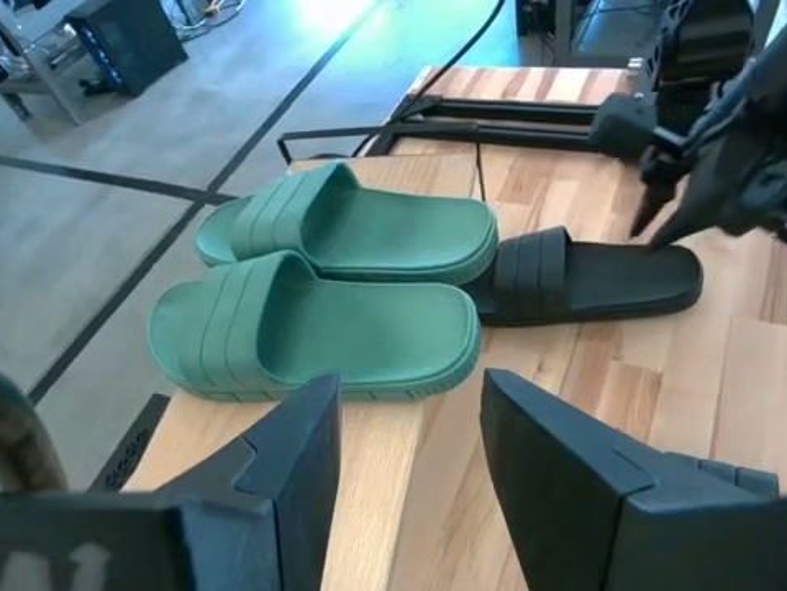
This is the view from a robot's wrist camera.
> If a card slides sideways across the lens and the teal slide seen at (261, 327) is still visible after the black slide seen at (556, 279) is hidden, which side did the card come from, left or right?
right
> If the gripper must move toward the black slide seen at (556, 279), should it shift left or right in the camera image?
right
